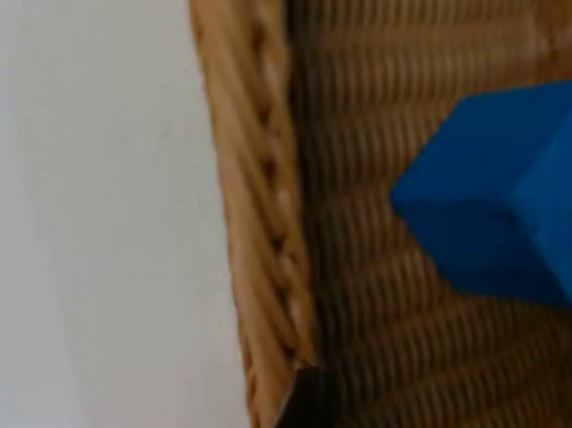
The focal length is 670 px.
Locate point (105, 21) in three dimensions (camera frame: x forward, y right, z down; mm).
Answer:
(193, -51, -55)

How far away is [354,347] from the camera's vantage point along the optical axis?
0.230 m

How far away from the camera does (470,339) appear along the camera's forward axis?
0.840 ft

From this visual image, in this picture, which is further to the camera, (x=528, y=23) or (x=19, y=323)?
(x=528, y=23)

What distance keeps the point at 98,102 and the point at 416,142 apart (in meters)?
0.107

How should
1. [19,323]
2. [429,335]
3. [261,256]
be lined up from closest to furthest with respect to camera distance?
[261,256] < [19,323] < [429,335]

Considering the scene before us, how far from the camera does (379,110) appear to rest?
226mm

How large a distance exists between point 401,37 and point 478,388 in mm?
135

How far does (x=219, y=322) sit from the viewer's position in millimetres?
221

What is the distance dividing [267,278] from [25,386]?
3.34 inches

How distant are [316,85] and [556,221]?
8.4 centimetres

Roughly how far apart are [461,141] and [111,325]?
0.126 meters

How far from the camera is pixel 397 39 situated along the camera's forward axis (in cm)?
22.9

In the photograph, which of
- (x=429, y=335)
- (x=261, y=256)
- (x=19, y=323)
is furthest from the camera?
(x=429, y=335)

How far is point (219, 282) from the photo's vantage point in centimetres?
22.0

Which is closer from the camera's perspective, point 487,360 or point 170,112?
point 170,112

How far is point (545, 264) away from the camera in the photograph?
0.202 m

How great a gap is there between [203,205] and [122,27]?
5.8cm

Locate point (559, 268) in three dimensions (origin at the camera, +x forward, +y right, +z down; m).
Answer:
(0.203, 0.083, 0.017)

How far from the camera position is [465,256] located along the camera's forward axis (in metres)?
0.226

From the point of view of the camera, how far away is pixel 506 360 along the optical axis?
0.876 ft

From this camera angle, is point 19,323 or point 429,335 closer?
point 19,323

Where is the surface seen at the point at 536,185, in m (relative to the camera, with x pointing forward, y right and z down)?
(0.196, 0.073, -0.008)
